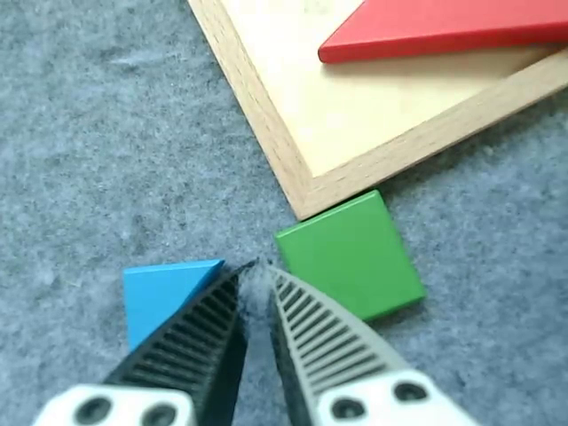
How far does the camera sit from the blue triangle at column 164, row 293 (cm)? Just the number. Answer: 12.9
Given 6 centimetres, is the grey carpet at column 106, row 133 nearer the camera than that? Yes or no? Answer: no
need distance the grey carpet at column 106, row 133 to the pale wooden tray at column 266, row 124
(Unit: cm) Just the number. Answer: 6.1
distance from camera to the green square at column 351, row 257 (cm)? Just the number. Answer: 12.0
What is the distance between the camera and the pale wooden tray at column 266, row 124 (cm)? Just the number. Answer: 12.9
